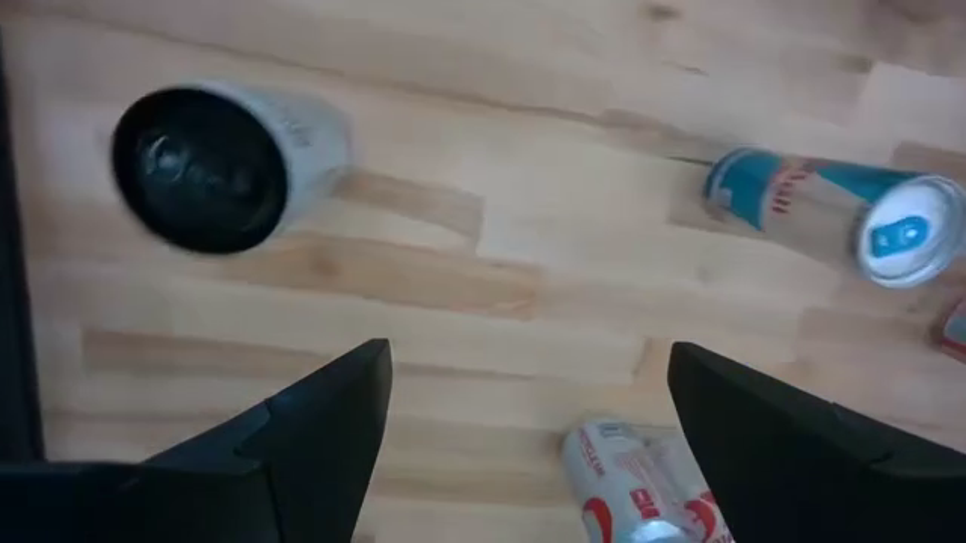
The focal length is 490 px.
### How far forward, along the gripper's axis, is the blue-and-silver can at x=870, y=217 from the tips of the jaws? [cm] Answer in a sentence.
In the gripper's forward direction, the gap from the tips to the blue-and-silver can at x=870, y=217 measures 11.6 centimetres.

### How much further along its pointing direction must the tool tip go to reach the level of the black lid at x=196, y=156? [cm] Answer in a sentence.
The fingertips would draw even with the black lid at x=196, y=156 after a forward move of 5.9 centimetres.

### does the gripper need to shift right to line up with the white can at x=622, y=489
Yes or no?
Yes.

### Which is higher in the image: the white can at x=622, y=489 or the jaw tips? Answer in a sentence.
In the image, the jaw tips appear higher than the white can at x=622, y=489.

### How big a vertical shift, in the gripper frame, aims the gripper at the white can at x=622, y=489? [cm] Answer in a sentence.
Relative to where the jaws point in the wrist view, the white can at x=622, y=489 is 18.6 centimetres down.

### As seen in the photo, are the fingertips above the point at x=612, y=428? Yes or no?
Yes.

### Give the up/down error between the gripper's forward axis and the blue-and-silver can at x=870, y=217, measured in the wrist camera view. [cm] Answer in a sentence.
The vertical component of the blue-and-silver can at x=870, y=217's offset from the gripper axis, in the wrist image, is 0.7 centimetres up.

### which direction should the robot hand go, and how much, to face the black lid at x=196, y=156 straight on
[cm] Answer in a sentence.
The planar move that aligns the end effector with the black lid at x=196, y=156 is 10.1 centimetres left and 3.9 centimetres up.

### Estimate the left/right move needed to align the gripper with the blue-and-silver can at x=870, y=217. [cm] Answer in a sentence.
Compared with the fingertips, the blue-and-silver can at x=870, y=217 sits off to the side by 16.0 centimetres right.

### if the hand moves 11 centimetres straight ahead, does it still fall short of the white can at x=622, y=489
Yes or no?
Yes.

